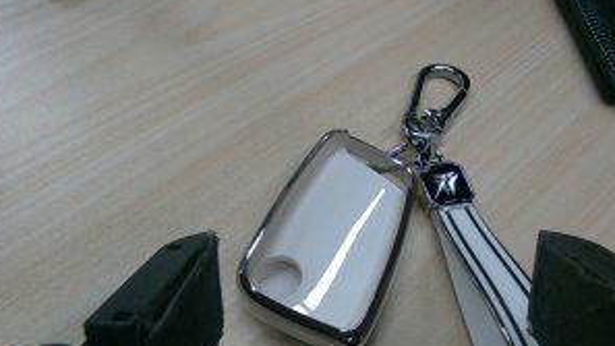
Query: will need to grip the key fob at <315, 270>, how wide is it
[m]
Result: 0.04 meters
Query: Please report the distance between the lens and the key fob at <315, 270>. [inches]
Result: 5 inches
